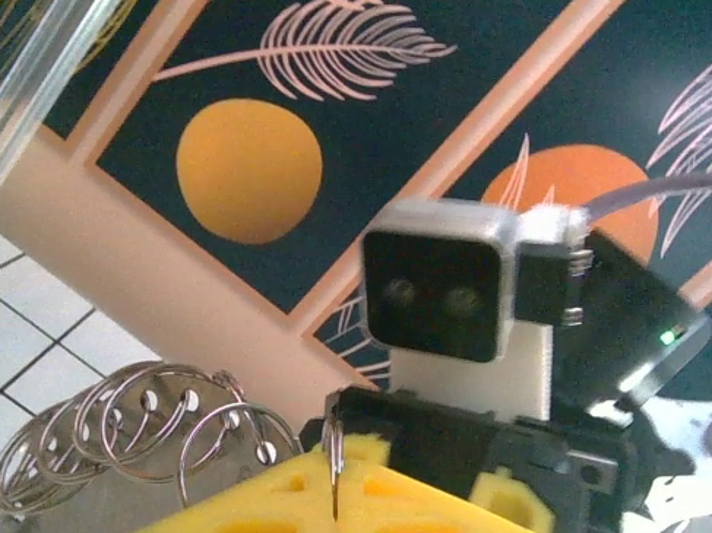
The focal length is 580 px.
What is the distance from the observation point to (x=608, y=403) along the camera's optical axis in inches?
9.19

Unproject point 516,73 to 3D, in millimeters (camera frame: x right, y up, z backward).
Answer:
(181, 218, -666)

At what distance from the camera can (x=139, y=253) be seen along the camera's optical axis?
732mm

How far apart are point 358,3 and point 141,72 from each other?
26.2cm

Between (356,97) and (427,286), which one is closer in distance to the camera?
(427,286)

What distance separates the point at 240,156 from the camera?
69.5 cm

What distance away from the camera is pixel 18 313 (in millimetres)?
564

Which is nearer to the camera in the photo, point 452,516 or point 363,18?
point 452,516

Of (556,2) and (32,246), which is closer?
(556,2)

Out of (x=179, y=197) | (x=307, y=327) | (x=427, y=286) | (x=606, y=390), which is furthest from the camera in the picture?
(x=307, y=327)

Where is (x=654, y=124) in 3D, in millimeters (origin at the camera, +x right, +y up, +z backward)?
(342, 163, -684)

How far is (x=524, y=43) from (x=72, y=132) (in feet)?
1.766

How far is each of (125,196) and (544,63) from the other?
52.2cm

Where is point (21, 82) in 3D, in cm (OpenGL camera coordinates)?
(-38.1, 21.0, -63.6)

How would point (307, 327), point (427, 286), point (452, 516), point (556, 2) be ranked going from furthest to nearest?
point (307, 327) → point (556, 2) → point (427, 286) → point (452, 516)

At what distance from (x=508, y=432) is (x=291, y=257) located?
1.928ft

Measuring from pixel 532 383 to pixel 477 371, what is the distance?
0.017 meters

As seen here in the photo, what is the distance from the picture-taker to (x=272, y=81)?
26.28 inches

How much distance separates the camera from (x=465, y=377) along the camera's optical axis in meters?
0.184

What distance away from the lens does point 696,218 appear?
719 mm

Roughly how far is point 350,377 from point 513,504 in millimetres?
653

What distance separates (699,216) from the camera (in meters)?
0.719

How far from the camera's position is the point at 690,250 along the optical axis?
73.2 centimetres
